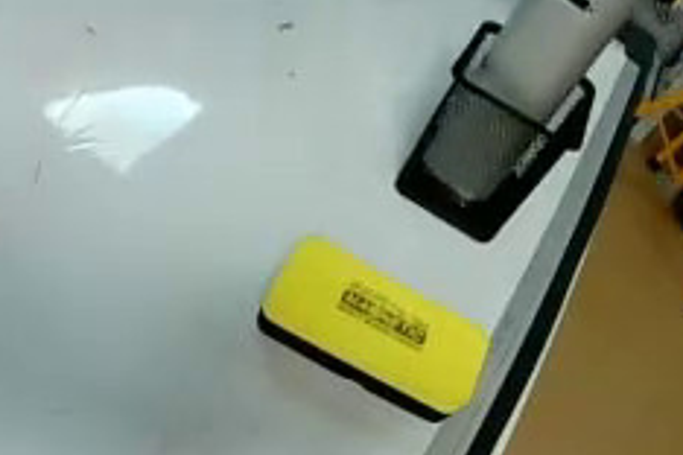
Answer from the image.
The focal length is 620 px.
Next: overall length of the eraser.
About 111 mm
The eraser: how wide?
About 55 mm
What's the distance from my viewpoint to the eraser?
About 294 mm
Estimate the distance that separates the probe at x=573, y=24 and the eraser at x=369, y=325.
About 182 mm
